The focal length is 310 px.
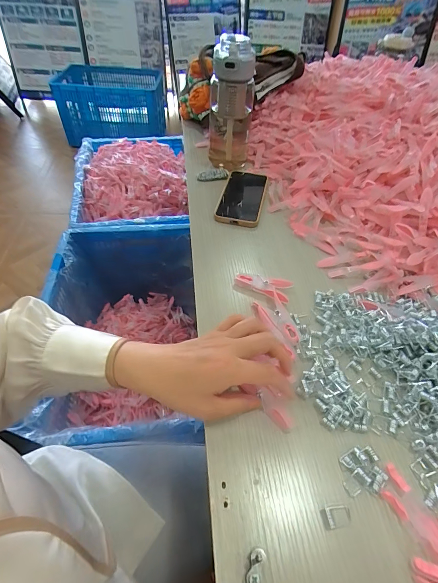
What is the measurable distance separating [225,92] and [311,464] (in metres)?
0.575

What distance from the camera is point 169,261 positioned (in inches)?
42.77

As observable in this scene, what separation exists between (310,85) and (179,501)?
0.841 m

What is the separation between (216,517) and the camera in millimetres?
263

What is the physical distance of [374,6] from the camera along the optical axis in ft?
6.524

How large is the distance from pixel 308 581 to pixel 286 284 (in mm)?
301

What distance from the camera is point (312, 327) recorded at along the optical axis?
392 mm

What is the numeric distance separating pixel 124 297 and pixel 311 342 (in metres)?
0.900

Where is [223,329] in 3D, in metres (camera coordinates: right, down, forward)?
(0.005, 0.039, 0.324)

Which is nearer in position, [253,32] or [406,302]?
[406,302]

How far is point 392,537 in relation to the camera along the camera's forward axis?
0.838 ft

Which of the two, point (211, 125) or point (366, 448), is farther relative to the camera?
point (211, 125)

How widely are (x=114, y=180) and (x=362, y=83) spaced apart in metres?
0.855

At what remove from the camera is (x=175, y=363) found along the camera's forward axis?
0.953 feet

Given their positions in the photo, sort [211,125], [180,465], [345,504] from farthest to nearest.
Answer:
[211,125], [180,465], [345,504]

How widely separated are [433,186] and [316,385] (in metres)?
0.398

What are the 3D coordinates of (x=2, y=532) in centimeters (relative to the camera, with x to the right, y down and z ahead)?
(-12.4, 13.8, 18.3)

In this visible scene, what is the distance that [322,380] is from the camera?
33.6 centimetres

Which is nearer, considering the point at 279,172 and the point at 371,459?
the point at 371,459

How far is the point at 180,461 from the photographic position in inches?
18.18

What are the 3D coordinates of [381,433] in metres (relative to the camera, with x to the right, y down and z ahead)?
(0.161, 0.141, 0.308)

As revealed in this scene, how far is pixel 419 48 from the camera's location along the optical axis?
2.030 metres

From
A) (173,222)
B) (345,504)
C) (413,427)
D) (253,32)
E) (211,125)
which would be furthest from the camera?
(253,32)
